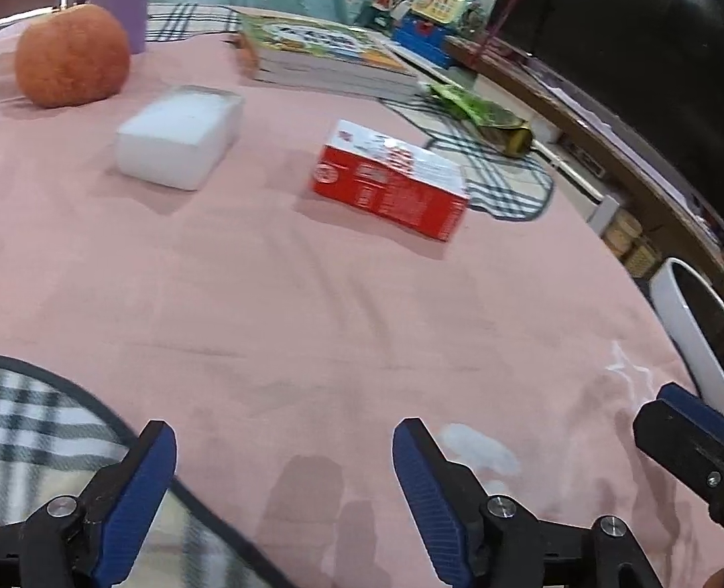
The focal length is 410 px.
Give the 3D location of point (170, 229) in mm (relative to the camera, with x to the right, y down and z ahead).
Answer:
(-86, -31, 173)

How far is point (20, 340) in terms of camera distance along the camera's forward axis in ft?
0.368

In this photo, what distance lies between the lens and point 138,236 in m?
0.164

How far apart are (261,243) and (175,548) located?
134mm

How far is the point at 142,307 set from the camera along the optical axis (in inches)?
5.58

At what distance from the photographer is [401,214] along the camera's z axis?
0.746 feet

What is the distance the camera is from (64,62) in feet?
0.641

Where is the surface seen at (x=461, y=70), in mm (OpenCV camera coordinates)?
(380, -774, 1274)

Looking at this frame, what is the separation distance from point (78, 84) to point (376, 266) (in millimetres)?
240

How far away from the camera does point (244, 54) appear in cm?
35.5

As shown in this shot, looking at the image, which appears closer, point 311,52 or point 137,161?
point 137,161

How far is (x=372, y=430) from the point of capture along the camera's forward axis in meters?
0.142

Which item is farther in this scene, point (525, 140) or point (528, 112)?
point (528, 112)

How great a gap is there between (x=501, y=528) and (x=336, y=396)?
0.284ft

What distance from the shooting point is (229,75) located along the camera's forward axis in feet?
1.021

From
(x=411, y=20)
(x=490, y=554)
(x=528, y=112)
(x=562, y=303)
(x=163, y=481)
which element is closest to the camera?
(x=490, y=554)

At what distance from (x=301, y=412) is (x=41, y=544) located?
9.7cm

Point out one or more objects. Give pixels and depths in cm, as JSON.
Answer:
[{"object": "pink bedspread", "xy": [234, 296], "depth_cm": 16.0}]
